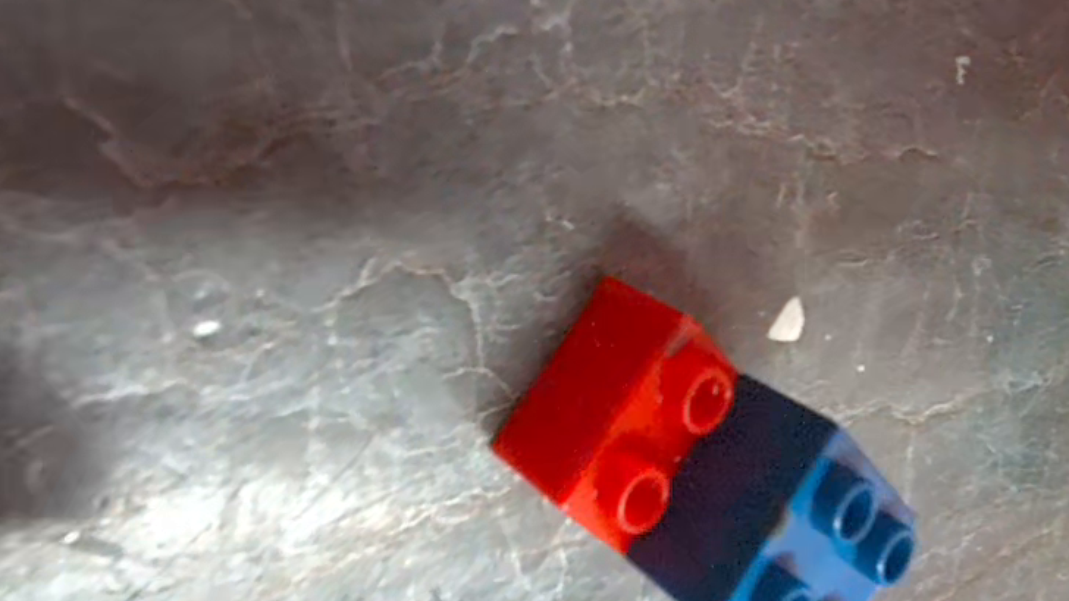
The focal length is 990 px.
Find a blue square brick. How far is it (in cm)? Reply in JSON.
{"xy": [787, 537], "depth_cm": 13.5}
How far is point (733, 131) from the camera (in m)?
0.163
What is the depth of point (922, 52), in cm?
18.6
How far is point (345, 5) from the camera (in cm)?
11.9
